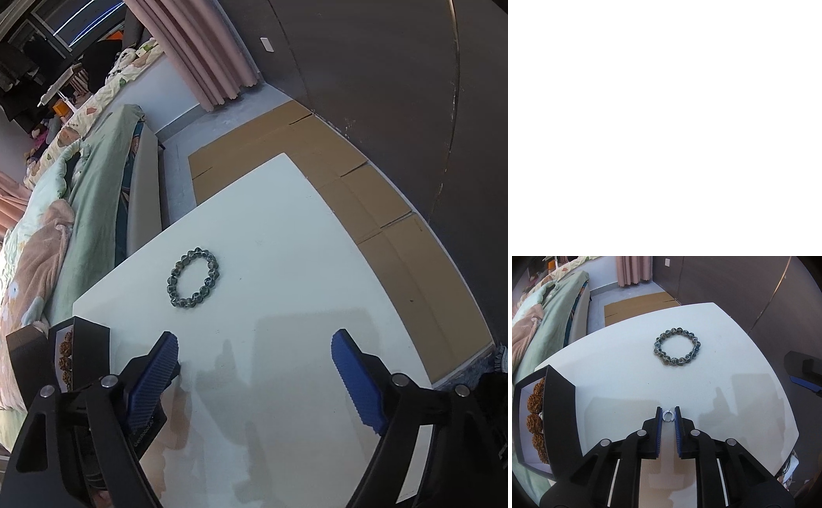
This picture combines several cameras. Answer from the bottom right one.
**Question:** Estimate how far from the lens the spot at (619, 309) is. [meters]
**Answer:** About 0.887 meters.

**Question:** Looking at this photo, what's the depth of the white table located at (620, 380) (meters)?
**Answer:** Around 0.142 meters.

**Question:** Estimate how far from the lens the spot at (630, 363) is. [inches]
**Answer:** Roughly 6.0 inches.

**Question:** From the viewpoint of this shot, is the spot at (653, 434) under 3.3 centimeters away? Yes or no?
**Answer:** no

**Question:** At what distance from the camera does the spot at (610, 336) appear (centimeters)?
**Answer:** Looks like 17.0 centimeters.

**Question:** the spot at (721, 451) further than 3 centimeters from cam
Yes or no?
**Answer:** yes

